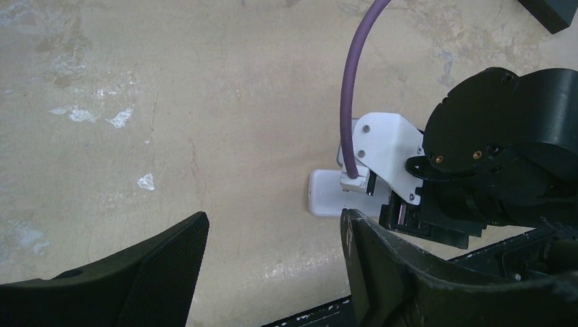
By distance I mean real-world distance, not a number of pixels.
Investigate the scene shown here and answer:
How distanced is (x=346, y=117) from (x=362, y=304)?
0.11m

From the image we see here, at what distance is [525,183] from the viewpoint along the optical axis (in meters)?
0.14

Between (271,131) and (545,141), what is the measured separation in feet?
0.86

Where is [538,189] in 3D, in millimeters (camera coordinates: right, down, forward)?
(126, 13, 144)

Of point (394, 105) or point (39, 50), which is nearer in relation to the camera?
point (39, 50)

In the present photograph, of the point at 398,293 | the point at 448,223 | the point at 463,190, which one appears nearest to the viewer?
the point at 398,293

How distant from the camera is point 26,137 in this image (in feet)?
0.91

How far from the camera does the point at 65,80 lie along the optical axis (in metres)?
0.29

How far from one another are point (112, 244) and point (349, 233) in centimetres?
26.1

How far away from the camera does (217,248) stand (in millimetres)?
316

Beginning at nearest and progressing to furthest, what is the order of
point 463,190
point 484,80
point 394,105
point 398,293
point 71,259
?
point 398,293, point 484,80, point 463,190, point 71,259, point 394,105

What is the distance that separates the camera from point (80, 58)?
296 mm

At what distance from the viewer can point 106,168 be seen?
294 millimetres

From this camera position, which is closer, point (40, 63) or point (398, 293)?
point (398, 293)

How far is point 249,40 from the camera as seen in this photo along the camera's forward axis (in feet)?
1.13

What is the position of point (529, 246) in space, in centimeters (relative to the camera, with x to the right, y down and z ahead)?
(36.0, 12.5, 42.8)

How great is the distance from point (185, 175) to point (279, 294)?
0.17m

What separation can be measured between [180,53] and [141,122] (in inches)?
3.42

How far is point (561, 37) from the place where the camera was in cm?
49.6

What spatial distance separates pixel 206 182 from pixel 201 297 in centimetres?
12.1

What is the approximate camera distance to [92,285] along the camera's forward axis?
5.9 cm

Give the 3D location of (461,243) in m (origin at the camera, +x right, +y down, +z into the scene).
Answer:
(0.164, 0.076, 0.272)
